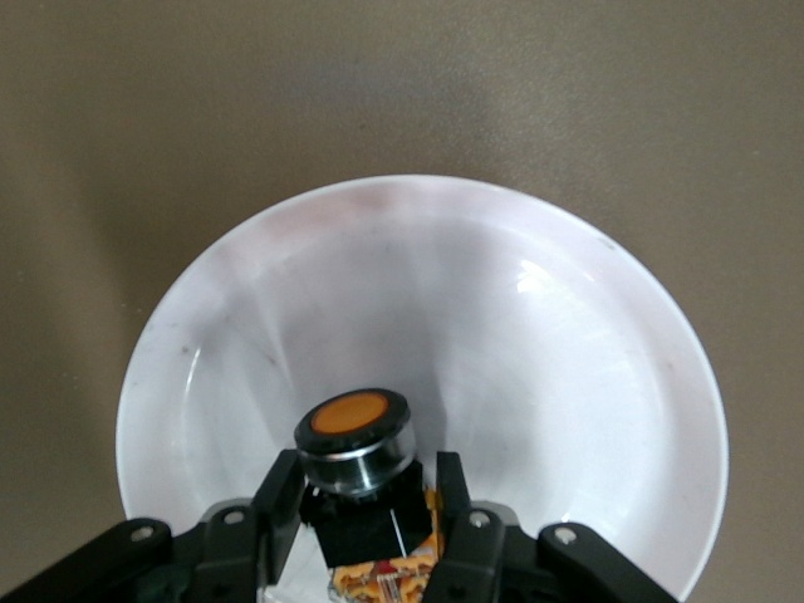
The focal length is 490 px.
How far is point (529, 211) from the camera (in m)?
0.13
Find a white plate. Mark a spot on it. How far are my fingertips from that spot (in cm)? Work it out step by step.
Where the fingertips would meet: pixel (373, 480), depth ≈ 16.4 cm
White plate: pixel (543, 358), depth ≈ 14.7 cm
Forward = object depth − fingertip depth = 14.7 − 16.4 = -1.7 cm
Right of the fingertips ≈ 5.3 cm
Down from the fingertips ≈ -4.3 cm
Distance = √(forward² + right² + down²) = √((-1.7)² + 5.3² + (-4.3)²) = 7.0 cm
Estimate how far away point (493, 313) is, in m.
0.14
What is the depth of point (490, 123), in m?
0.14
